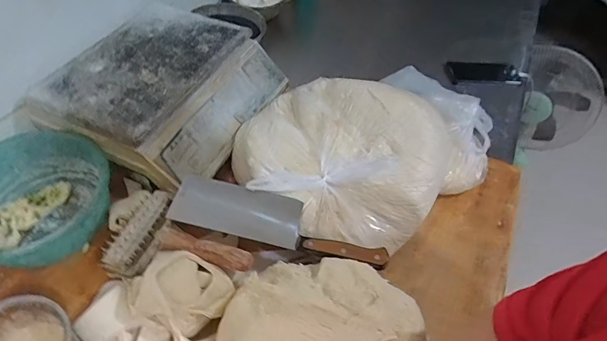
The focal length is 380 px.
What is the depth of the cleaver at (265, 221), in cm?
53.2
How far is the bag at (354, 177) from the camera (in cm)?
58.4
